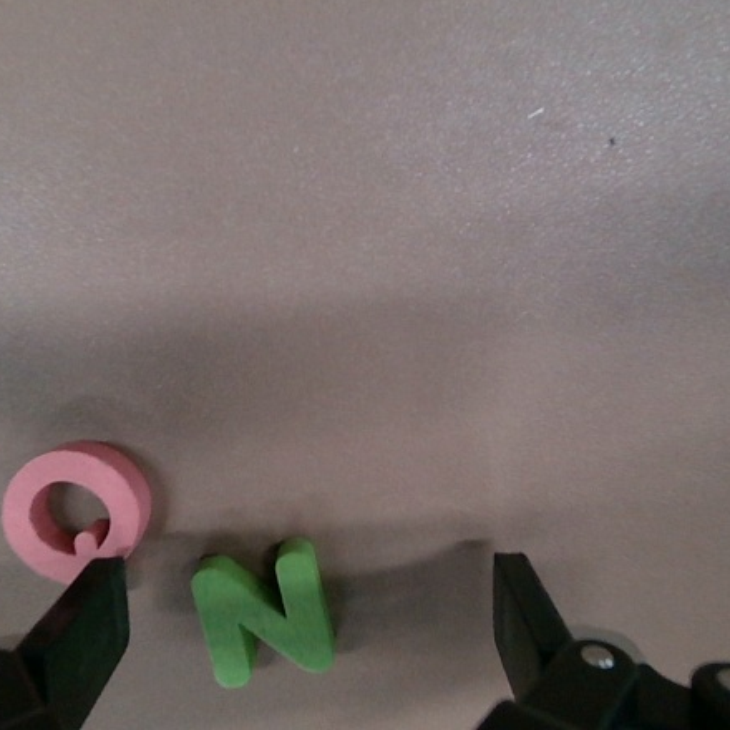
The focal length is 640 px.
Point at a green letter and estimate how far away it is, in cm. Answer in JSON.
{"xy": [239, 609], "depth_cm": 15.1}
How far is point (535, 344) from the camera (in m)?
0.15
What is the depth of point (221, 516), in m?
0.16
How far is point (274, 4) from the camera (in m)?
0.14
